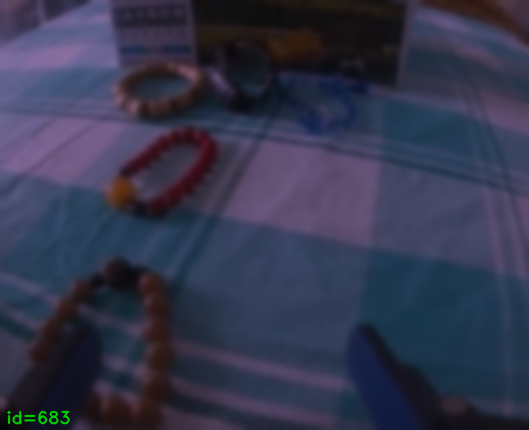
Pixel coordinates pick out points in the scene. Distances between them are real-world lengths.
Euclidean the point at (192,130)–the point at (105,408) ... 18 centimeters
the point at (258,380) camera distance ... 13 centimeters
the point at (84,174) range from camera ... 21 centimeters
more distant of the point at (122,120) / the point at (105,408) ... the point at (122,120)
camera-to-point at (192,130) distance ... 24 centimeters
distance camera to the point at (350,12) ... 27 centimeters
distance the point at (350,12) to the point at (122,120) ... 20 centimeters
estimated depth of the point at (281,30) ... 29 centimeters
